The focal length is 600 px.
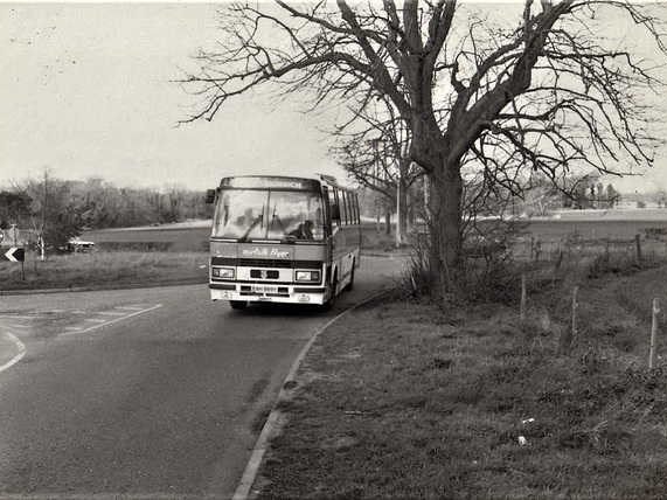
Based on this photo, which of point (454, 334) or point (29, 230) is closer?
point (454, 334)

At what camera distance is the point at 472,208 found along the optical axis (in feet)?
42.2

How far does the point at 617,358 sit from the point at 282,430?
437cm

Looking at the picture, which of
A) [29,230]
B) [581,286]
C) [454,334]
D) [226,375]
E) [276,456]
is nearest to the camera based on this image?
[276,456]

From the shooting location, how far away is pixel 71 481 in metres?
4.51

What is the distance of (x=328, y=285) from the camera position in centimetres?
1326

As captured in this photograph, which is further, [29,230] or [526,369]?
[29,230]

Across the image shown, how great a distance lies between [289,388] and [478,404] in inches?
89.1

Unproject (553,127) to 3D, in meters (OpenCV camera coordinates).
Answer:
(3.95, -2.20, 10.90)

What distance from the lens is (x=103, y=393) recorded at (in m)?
6.97

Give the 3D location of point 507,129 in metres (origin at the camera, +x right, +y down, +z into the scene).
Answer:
(3.21, -2.23, 11.18)

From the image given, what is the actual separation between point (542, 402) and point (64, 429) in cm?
454

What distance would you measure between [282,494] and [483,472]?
1416mm

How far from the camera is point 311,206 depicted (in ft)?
41.9

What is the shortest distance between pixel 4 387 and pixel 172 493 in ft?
13.0

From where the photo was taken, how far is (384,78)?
39.6 ft

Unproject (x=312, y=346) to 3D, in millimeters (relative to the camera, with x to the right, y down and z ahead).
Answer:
(-333, 1522, 9528)

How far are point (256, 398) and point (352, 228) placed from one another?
1166cm

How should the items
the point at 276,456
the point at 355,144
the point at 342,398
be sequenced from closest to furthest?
1. the point at 276,456
2. the point at 342,398
3. the point at 355,144

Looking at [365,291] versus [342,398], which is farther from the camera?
[365,291]

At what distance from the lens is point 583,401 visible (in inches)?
225

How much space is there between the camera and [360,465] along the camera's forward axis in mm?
4518

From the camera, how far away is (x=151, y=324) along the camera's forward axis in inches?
471
